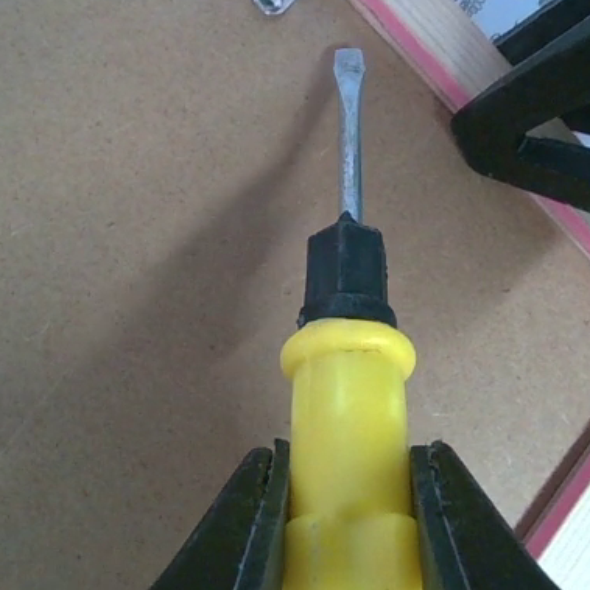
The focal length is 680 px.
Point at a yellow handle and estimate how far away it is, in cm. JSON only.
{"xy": [349, 358], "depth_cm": 9.0}
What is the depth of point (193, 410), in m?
0.122
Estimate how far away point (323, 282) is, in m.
0.100
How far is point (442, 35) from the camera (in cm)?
14.6
